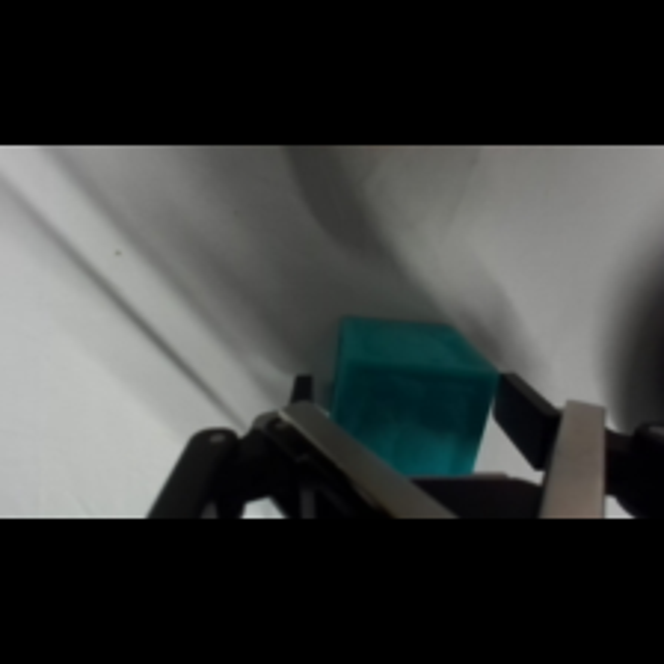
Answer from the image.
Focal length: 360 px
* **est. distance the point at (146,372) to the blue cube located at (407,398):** 12.8cm.
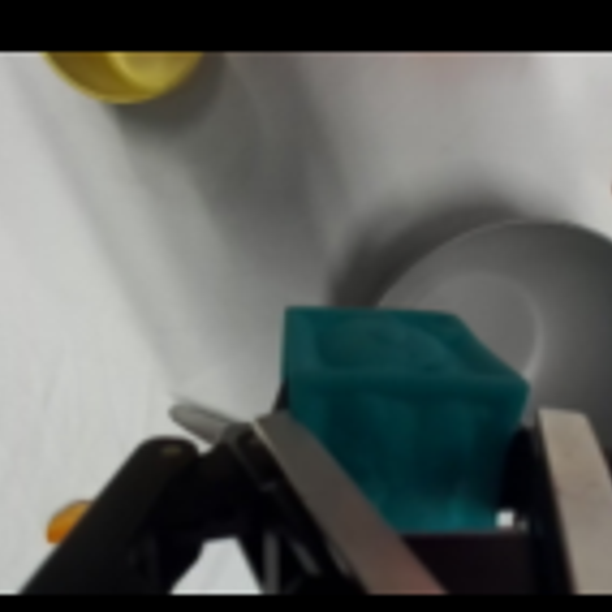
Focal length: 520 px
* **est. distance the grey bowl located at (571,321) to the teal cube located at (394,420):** 26.4cm.
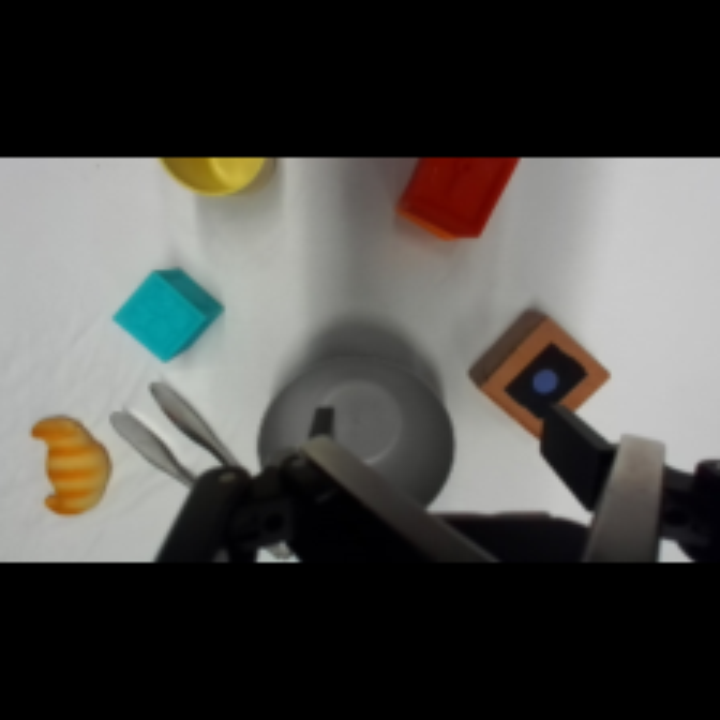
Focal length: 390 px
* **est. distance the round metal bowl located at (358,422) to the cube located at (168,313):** 20.2cm.
